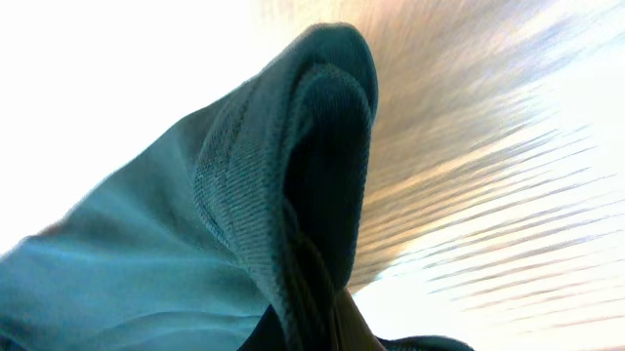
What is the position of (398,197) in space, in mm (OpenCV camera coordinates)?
(45, 12, 161)

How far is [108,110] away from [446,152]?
196 millimetres

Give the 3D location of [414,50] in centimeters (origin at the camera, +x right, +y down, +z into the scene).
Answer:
(4.5, -5.3, 13.4)

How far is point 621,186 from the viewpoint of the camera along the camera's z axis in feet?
0.430

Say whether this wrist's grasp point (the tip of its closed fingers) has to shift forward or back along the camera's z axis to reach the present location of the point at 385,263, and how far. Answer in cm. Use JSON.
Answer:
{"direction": "forward", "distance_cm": 8.3}

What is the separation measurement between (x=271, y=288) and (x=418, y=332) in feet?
0.511

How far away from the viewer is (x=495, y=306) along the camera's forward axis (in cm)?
16.9

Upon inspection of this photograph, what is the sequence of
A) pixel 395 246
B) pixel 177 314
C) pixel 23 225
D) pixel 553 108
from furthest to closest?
pixel 23 225
pixel 177 314
pixel 395 246
pixel 553 108

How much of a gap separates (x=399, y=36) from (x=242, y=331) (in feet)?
0.646

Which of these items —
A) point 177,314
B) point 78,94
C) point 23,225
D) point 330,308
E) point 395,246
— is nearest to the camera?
point 330,308

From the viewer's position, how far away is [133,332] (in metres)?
0.245

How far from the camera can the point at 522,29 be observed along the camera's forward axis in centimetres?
12.1

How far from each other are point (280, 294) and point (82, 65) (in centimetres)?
19.7

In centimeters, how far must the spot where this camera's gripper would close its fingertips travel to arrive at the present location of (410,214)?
8.7

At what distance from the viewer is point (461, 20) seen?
0.411 ft

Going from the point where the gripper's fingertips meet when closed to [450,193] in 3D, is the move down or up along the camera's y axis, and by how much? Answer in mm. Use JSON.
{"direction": "up", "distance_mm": 26}

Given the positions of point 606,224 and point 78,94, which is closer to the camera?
point 606,224

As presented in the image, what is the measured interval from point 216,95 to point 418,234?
0.427 ft

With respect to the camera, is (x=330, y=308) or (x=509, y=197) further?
(x=509, y=197)

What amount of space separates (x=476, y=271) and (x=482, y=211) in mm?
36

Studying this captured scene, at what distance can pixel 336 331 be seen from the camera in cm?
6.0

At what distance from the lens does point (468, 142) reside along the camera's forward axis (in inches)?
5.59

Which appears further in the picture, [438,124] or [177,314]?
[177,314]

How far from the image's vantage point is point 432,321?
18.4cm

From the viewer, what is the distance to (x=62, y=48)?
0.614 ft

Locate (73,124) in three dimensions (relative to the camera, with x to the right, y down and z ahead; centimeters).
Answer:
(-15.6, -3.3, 20.8)

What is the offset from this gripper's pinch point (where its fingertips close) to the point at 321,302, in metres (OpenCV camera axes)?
(0.003, -0.006, -0.023)
